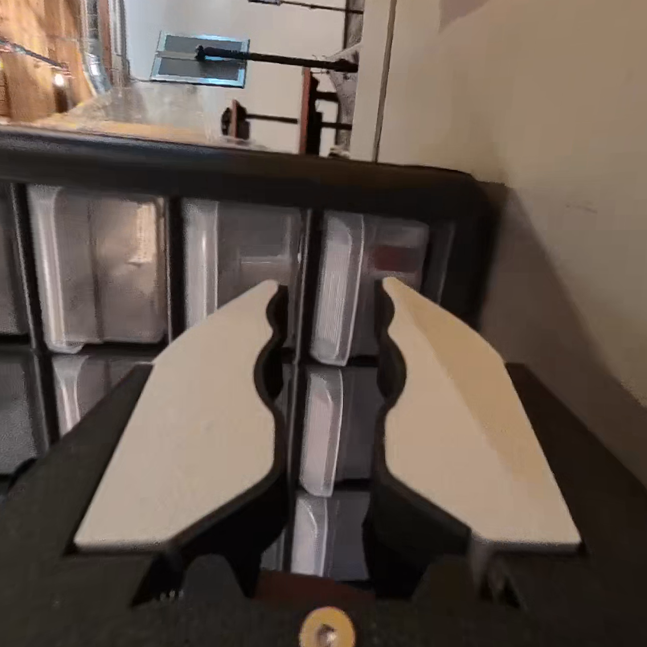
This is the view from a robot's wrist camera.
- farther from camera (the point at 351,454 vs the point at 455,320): The point at 351,454.
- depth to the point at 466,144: 19 centimetres.
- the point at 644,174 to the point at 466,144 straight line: 11 centimetres.
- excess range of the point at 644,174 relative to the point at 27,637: 4 centimetres.
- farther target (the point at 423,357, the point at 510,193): The point at 510,193.
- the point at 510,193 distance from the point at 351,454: 12 centimetres.
